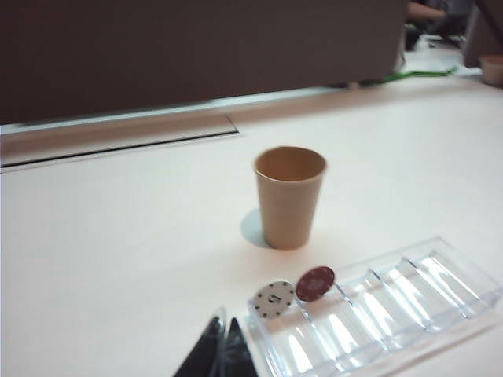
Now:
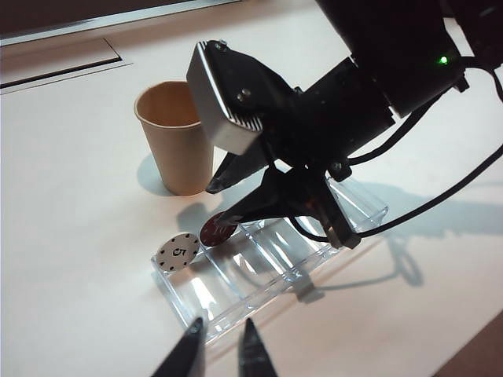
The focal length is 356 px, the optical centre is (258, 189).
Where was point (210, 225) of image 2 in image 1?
[307, 277]
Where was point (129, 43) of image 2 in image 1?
[247, 120]
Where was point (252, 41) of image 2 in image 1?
[354, 122]
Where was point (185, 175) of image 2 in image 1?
[286, 229]
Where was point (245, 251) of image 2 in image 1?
[340, 312]
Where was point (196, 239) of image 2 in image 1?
[292, 290]
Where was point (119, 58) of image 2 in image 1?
[237, 131]
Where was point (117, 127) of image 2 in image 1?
[228, 185]
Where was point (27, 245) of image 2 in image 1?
[143, 273]
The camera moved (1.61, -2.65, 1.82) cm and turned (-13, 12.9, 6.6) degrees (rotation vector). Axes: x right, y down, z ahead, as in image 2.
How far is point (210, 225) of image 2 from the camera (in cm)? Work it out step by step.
Same point in image 1: (307, 277)
Lens distortion: small
With the camera's turn undone = (307, 277) rotated by (13, -12.9, -6.6) degrees = (231, 193)
Shift in y = 193 - 225 = -32 px
Pixels from centre = 193 - 189 = 4 px
Depth = (focal length * move down - pixels from centre * move ahead) / shift = (356 * (-2.65) - 4 * 1.82) / (-32) = (-943.4 - 7.28) / (-32) = -950.68 / (-32) = 29.7 cm
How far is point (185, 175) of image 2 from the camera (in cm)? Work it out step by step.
Same point in image 1: (286, 229)
Lens distortion: small
With the camera's turn undone = (286, 229) rotated by (13, -12.9, -6.6) degrees = (205, 149)
Shift in y = 149 - 175 = -26 px
Pixels from centre = 149 - 189 = -40 px
Depth = (focal length * move down - pixels from centre * move ahead) / shift = (356 * (-2.65) - (-40) * 1.82) / (-26) = (-943.4 - (-72.8)) / (-26) = -870.6 / (-26) = 33.5 cm
